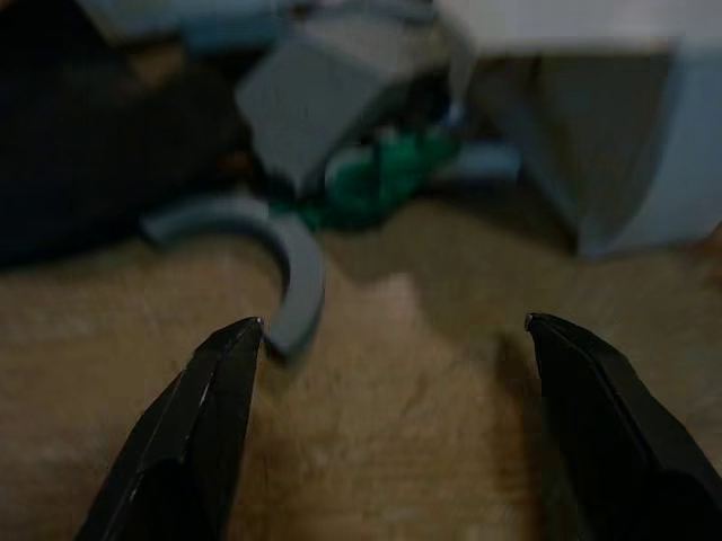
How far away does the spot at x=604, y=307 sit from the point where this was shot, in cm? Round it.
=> 13 centimetres
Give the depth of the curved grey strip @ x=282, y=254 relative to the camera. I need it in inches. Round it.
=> 5 inches
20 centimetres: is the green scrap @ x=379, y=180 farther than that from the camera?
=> no
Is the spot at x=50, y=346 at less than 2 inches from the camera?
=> no
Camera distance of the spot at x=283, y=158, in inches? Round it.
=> 5 inches
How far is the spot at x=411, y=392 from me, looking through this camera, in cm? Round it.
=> 11 centimetres
